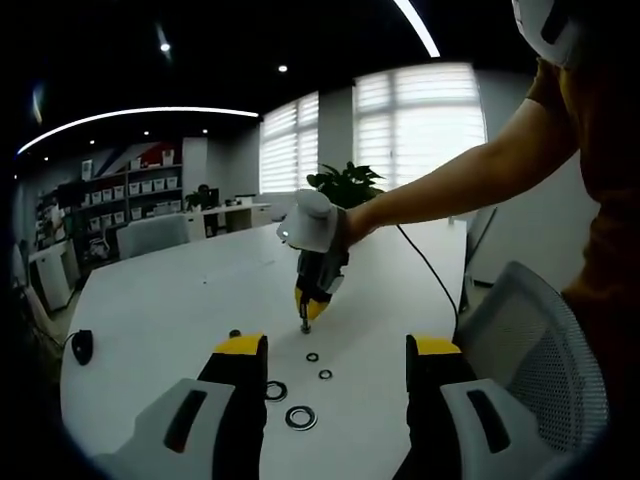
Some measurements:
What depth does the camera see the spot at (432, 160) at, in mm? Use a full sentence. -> The spot at (432, 160) has a depth from the camera of 2112 mm.
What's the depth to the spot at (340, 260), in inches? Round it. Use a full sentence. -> The depth of the spot at (340, 260) is 12 in.
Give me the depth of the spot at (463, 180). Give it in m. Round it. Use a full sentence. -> Along the camera's viewing axis, the spot at (463, 180) is 0.23 m out.
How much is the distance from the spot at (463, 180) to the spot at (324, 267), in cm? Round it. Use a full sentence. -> As the crow flies, the spot at (463, 180) to the spot at (324, 267) is 23 cm.
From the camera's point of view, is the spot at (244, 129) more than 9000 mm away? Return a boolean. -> False
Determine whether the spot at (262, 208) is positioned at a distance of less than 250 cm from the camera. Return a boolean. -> False
